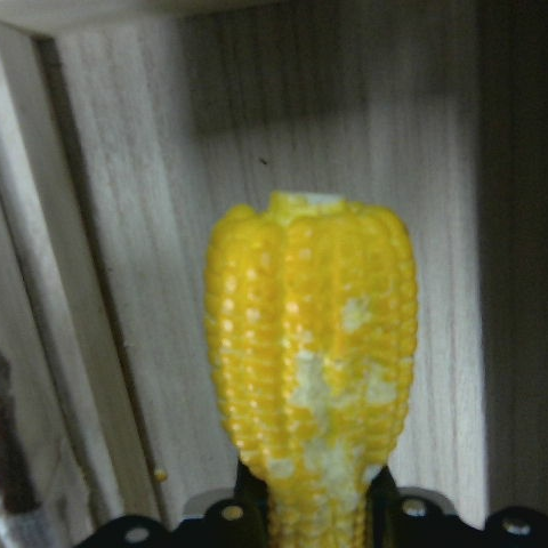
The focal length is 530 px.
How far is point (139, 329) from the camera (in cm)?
20.7
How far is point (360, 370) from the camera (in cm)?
11.4
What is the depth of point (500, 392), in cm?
21.9
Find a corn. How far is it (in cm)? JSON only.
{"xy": [312, 303], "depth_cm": 10.8}
